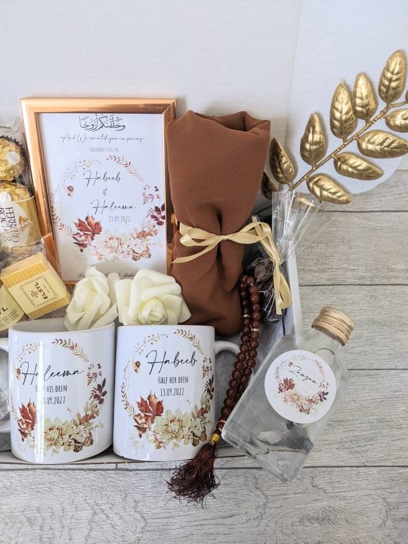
Taking its longest dimension, the brown fabric bundle measures about 152 millimetres.
Seen from the camera, the gold bottle cap lies at a depth of 434 millimetres.
As far as I can tell, the brown fabric bundle is 458 millimetres from the camera.
The real-world width of the white ceramic mug at (164, 390) is close to 72 millimetres.
The real-world length of the gold ribbon bow comes to approximately 93 millimetres.
The physical width of the clear glass bottle comes out to 61 millimetres.
A straight line from the gold bottle cap at (334, 324) to the clear glass bottle at (292, 396) would be 59 millimetres long.
